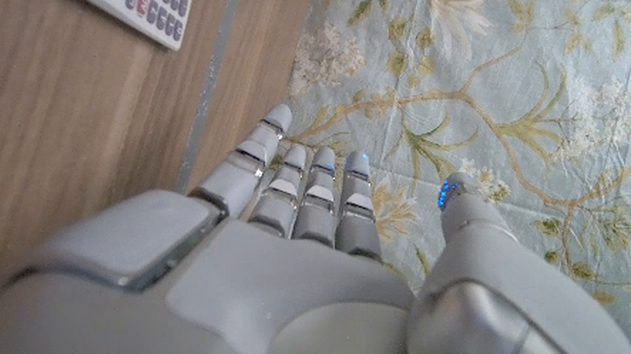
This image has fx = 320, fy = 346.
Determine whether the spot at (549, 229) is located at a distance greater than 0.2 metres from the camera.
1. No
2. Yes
2
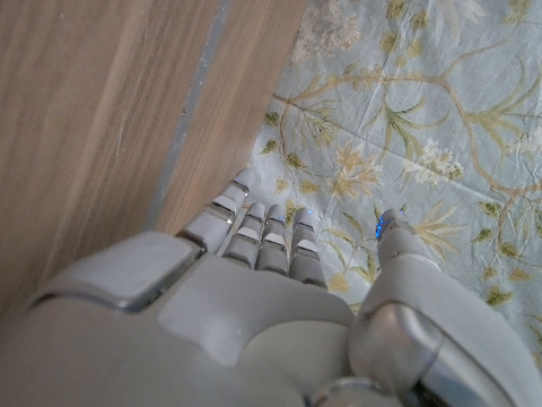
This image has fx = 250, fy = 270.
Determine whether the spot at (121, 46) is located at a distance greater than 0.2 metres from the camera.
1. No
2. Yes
1
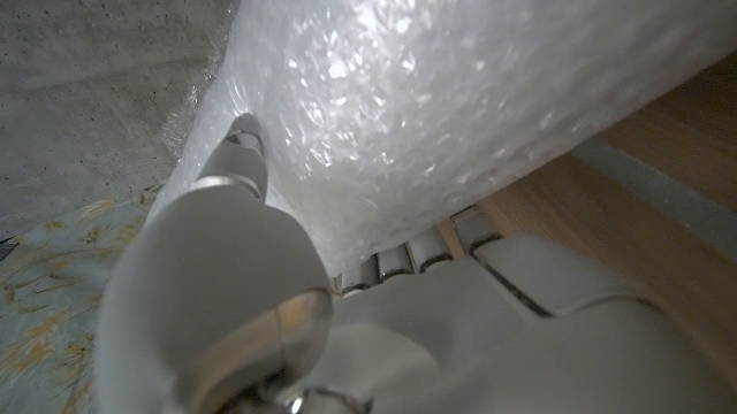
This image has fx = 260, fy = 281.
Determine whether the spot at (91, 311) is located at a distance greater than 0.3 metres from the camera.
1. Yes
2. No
1
